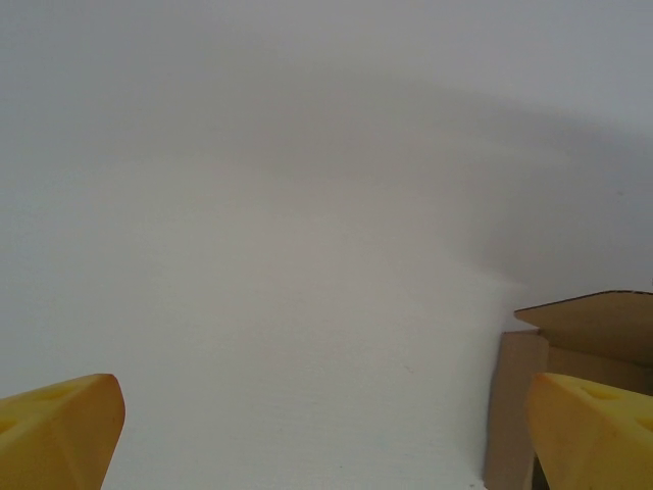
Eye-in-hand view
depth of pixel (317,215)
Use meters. No need to be exact. Leave out the unit. Answer: 0.28
What depth would a depth sensor at the camera report for pixel (428,298), in meters? No need to be exact. Leave out the unit. Answer: 0.28
How much is the distance from pixel (292,435) to pixel (317,215), in meters? No need to be exact. Leave out the unit. Answer: 0.15
Identify whichever of pixel (103,418) and pixel (601,250) lies farther from the camera. Answer: pixel (601,250)
